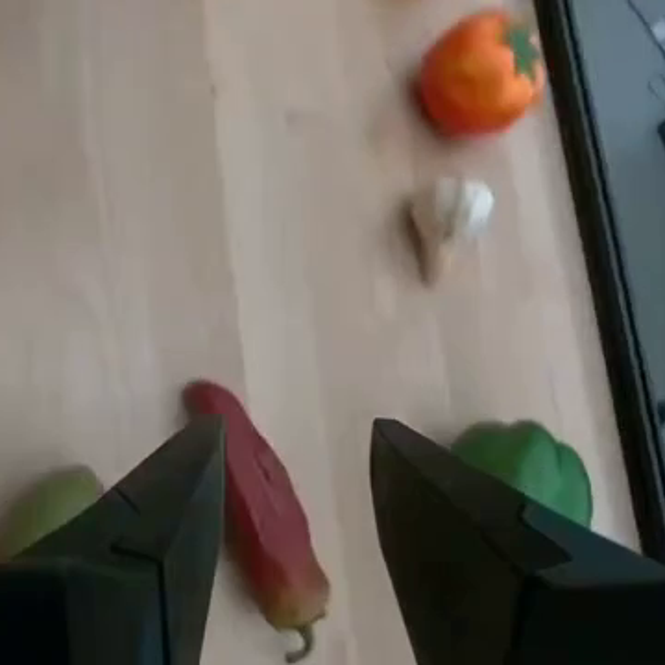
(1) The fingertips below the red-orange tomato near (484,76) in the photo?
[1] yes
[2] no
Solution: [1] yes
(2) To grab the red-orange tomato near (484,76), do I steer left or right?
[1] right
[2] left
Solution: [1] right
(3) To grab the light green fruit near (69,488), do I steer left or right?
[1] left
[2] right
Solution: [1] left
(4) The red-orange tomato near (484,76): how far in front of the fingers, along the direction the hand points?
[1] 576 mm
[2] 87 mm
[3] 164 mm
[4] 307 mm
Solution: [4] 307 mm
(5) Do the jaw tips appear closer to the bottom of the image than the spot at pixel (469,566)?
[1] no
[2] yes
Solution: [1] no
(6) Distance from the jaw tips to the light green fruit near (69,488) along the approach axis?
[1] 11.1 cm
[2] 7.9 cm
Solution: [1] 11.1 cm
